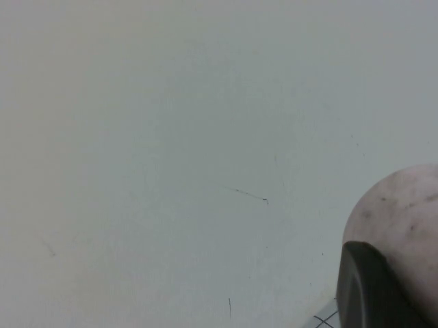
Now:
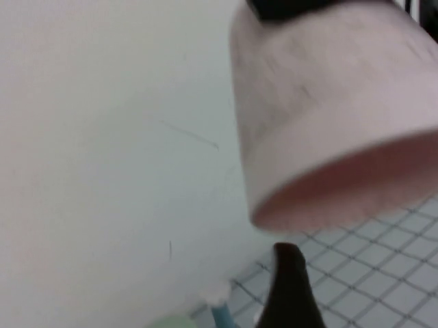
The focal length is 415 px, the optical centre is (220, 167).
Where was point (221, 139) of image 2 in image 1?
[270, 201]
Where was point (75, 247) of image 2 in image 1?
[142, 313]
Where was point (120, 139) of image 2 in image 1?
[179, 209]
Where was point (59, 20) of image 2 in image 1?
[124, 112]
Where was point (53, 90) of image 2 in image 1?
[120, 172]
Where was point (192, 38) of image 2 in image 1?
[238, 114]
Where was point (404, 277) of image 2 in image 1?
out of view
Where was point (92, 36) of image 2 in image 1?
[151, 123]
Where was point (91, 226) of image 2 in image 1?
[155, 293]
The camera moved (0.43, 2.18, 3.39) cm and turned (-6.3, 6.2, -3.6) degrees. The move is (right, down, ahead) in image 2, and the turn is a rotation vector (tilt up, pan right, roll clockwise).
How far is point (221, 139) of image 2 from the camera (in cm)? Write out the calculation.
In image 1: (270, 201)
Lens distortion: small
With the camera's turn undone = (270, 201) rotated by (6.3, -6.2, 3.6) degrees = (224, 157)
Disparity in y = 157 - 139 = 18 px
Pixels from centre = 157 - 167 = -10 px
Depth = (focal length * move down - pixels from centre * move ahead) / disparity = (415 * 2.18 - (-10) * 3.39) / 18 = (904.7 - (-33.9)) / 18 = 938.6 / 18 = 52.1 cm
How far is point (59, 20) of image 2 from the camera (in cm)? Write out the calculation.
In image 1: (124, 112)
Lens distortion: small
With the camera's turn undone = (124, 112) rotated by (6.3, -6.2, 3.6) degrees = (78, 54)
Disparity in y = 54 - 20 = 34 px
Pixels from centre = 54 - 167 = -113 px
Depth = (focal length * move down - pixels from centre * move ahead) / disparity = (415 * 2.18 - (-113) * 3.39) / 34 = (904.7 - (-383.07)) / 34 = 1287.77 / 34 = 37.9 cm
